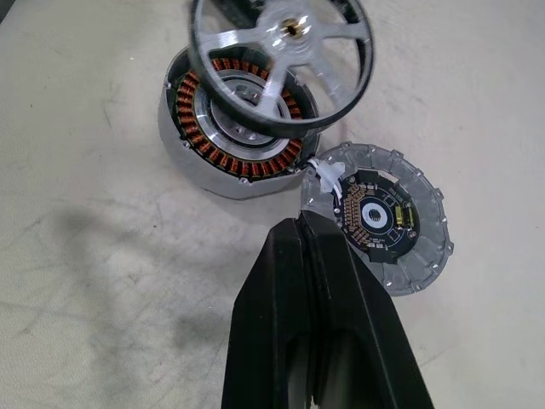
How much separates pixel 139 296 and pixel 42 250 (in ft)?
0.157

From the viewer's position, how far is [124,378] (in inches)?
5.70

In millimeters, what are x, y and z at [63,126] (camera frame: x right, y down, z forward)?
(-106, -40, 172)

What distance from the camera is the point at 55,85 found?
6.97 inches

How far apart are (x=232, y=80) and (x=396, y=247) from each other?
11.8 cm

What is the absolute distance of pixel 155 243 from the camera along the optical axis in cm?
16.8

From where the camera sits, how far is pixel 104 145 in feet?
0.577

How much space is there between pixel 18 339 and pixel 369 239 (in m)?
0.154

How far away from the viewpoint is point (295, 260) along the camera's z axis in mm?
72

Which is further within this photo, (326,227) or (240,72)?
(240,72)

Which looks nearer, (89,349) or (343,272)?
(343,272)

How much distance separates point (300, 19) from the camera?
0.490 feet

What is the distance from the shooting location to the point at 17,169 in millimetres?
158

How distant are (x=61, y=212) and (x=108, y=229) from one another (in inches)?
0.89

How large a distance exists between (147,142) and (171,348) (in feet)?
0.353

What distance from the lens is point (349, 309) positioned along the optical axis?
6.1cm

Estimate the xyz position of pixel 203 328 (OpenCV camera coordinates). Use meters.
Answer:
(-0.032, 0.061, 0.163)

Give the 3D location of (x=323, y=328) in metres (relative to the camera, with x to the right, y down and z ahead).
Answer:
(0.010, 0.023, 0.062)

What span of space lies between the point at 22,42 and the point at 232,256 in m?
0.161

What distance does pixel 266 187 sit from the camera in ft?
0.587

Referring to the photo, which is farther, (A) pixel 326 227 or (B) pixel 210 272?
(B) pixel 210 272
